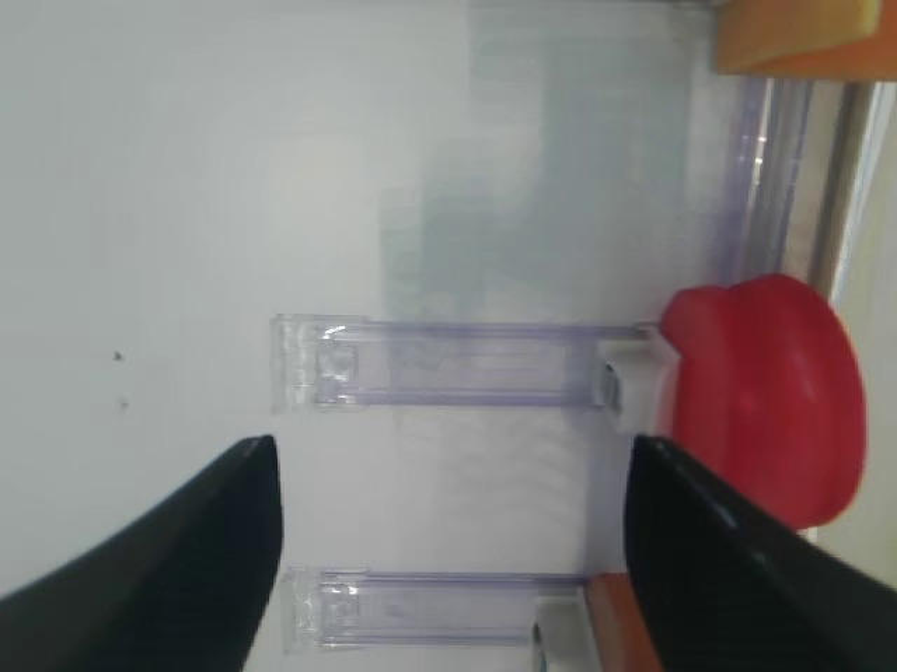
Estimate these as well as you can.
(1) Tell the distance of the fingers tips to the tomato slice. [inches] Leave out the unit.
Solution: 4.5
